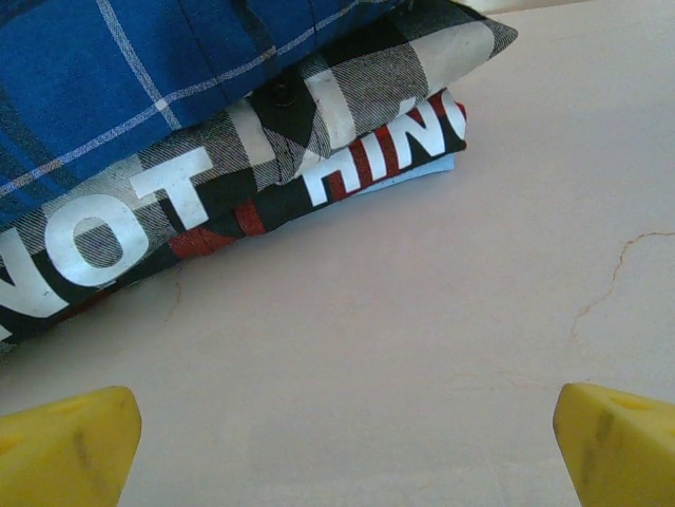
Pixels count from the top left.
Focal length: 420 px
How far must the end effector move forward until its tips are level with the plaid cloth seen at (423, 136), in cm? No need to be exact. The forward distance from the fingertips along the gripper's axis to the plaid cloth seen at (423, 136) is 14 cm.
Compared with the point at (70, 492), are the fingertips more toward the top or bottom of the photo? The fingertips are closer to the top edge than the point at (70, 492).
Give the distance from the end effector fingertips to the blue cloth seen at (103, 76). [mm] From the end effector fingertips to the blue cloth seen at (103, 76) it is 122 mm.
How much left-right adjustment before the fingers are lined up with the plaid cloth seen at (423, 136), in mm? The lateral move that lines the hand up with the plaid cloth seen at (423, 136) is 40 mm right.
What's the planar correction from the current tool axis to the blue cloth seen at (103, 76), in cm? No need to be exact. The alignment correction needed for the blue cloth seen at (103, 76) in the gripper frame is 8 cm left and 7 cm up.
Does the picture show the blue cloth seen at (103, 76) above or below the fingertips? In the picture, the blue cloth seen at (103, 76) is above the fingertips.
